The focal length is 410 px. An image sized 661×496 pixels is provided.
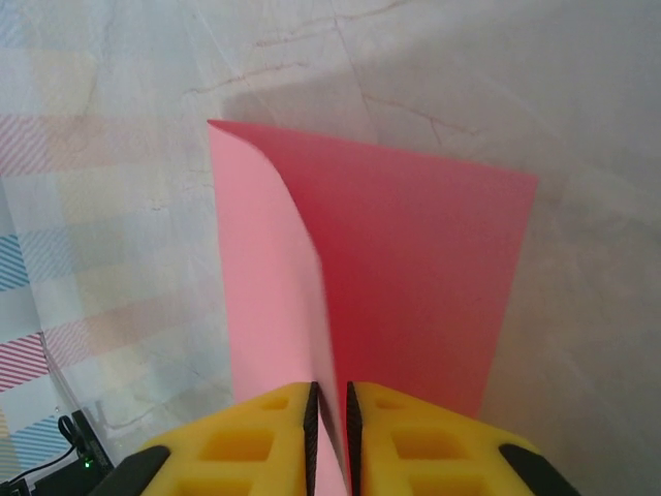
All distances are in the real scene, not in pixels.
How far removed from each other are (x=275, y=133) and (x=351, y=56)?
0.100 ft

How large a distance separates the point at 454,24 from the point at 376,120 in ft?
0.075

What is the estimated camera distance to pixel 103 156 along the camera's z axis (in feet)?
0.710

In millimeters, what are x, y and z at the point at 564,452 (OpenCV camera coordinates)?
(44, 37, 73)

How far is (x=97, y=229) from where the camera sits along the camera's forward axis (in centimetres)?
26.2

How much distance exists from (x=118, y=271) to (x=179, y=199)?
11.7 centimetres

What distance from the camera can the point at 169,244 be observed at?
181 mm

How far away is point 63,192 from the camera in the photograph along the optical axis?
11.94 inches

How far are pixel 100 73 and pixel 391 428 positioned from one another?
0.205 meters

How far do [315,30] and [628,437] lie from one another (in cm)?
9.8

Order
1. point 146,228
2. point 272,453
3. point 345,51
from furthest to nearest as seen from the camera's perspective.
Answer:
1. point 146,228
2. point 345,51
3. point 272,453

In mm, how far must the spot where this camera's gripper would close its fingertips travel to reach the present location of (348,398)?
9

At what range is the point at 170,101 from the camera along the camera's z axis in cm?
14.8

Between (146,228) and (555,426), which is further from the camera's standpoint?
(146,228)

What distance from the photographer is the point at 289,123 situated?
10.5 cm

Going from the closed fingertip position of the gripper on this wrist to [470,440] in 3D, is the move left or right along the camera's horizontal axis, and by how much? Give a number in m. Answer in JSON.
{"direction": "right", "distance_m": 0.022}

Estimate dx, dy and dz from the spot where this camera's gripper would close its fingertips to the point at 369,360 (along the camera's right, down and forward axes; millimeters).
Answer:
(9, -8, 6)

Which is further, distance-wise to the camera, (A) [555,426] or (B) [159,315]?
(B) [159,315]

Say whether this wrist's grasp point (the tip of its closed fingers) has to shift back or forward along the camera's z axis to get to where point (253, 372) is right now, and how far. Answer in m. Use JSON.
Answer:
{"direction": "forward", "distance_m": 0.055}

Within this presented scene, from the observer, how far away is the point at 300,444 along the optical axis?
0.065 m

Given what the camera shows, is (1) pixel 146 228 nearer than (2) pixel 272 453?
No

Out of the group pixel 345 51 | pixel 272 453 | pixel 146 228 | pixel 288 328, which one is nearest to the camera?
pixel 272 453

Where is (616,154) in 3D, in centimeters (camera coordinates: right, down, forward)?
(4.1, -1.4, 5.7)

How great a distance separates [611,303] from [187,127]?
13.4 centimetres

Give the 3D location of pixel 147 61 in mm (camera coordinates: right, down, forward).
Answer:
(-68, -72, 154)

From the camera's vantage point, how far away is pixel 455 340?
83mm

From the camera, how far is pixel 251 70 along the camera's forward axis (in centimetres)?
11.1
